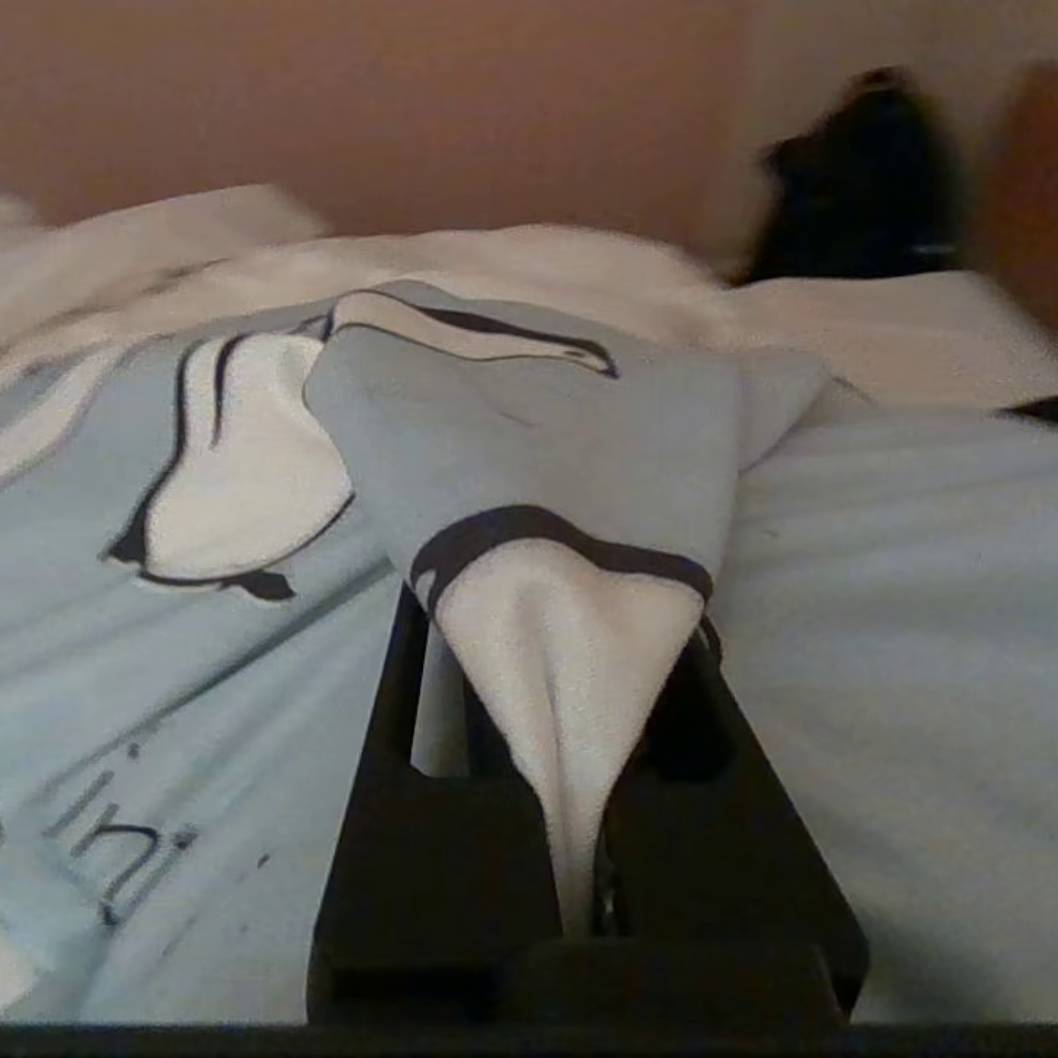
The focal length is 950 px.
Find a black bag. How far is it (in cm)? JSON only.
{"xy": [863, 210], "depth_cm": 168.5}
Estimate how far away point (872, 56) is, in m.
1.880
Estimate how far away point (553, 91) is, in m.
2.033
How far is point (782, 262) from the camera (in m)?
1.802
